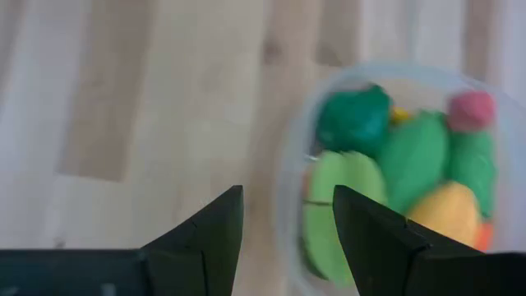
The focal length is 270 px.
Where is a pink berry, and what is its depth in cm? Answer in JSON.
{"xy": [472, 104], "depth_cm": 17.0}
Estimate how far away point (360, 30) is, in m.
0.225
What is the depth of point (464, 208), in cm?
14.3
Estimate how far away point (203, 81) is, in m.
0.206
